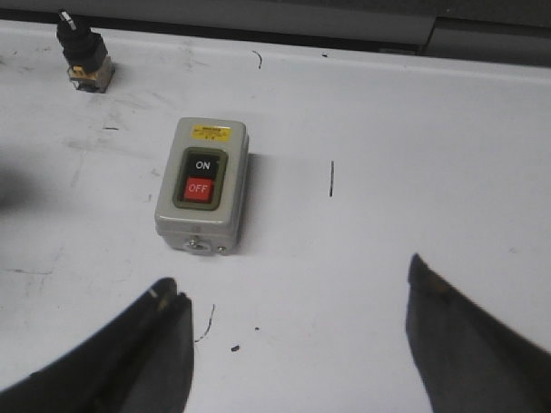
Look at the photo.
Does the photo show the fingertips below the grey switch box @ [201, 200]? yes
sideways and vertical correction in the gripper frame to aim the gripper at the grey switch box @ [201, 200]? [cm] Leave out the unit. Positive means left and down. (6.6, 5.0)
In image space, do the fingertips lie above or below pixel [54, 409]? above
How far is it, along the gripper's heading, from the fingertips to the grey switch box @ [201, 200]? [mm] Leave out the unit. 193
